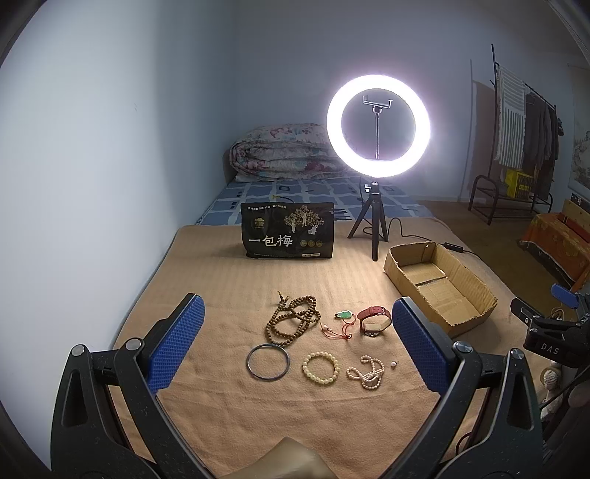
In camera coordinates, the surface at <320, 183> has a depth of 125 cm.
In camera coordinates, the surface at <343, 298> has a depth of 46 cm.
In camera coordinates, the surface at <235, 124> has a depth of 141 cm.
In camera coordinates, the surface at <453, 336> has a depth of 31 cm.
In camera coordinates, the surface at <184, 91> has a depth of 64 cm.
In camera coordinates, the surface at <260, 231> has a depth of 57 cm.
